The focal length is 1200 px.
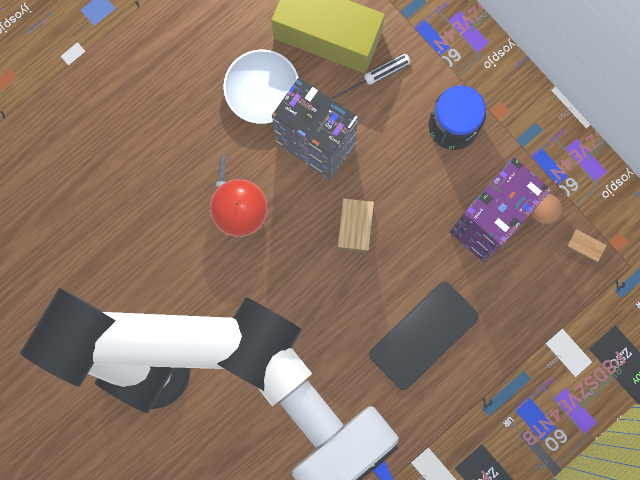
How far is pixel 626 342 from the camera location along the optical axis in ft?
7.796

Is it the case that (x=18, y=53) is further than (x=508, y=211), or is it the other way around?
(x=18, y=53)

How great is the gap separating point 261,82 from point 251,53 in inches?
1.78

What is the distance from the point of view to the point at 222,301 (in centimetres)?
167.9

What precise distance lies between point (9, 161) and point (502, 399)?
3.676 ft

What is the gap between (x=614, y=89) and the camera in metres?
2.201

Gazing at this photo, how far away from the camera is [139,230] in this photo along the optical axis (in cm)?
169.3

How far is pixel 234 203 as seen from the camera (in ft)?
5.326

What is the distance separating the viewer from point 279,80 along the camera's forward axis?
5.634 ft

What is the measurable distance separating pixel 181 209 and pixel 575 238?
556mm

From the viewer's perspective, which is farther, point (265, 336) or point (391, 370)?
point (391, 370)

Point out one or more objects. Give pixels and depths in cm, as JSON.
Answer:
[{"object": "ball", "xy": [548, 210], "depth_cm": 165.3}]

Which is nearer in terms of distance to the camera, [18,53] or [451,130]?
[451,130]

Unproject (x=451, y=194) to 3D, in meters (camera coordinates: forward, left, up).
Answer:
(1.699, -0.187, 0.065)

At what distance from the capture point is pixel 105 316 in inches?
53.28

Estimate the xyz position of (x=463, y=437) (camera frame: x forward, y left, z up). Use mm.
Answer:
(2352, -282, -388)

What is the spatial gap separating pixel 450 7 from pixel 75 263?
1.119 m

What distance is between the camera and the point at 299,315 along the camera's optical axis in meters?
1.676
